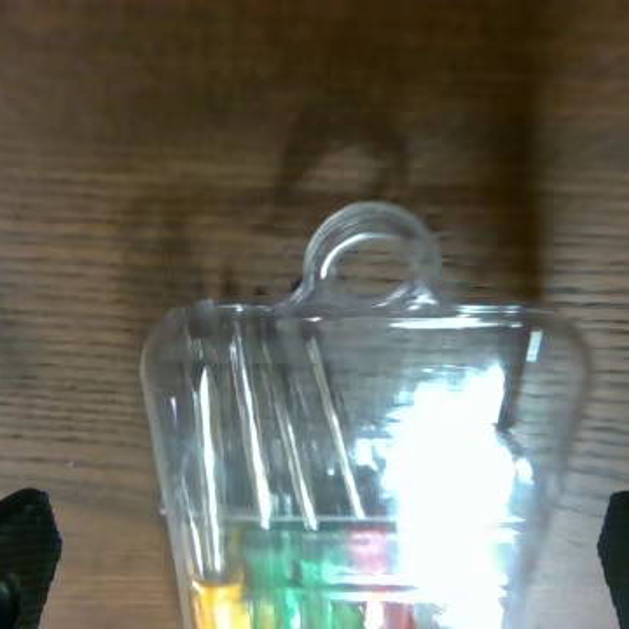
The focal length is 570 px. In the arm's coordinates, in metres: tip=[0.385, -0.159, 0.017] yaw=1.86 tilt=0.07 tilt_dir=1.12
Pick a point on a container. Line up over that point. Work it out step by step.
Container: pixel (362, 418)
Going straight down, the gripper lands at: (319, 435)
Error right in the picture ≈ 0.008 m
Error up in the picture ≈ 0.003 m
Picture right, in the arm's axes = (cos(yaw), sin(yaw)) = (cos(1.86), sin(1.86)) = (-0.285, 0.958)
Picture up, in the arm's axes = (-sin(yaw), cos(yaw)) = (-0.958, -0.285)
Move = error right × picture right + error up × picture up = 0.008 × (-0.285, 0.958) + 0.003 × (-0.958, -0.285) = (-0.005, 0.007) m
Goal = tip + move = (0.385, -0.159) + (-0.005, 0.007) = (0.380, -0.152) m
Length of the move = √((-0.005)² + 0.007²) = 0.009 m
Lined up before the move (within 0.02 m)? 0.009 < 0.02, so yes
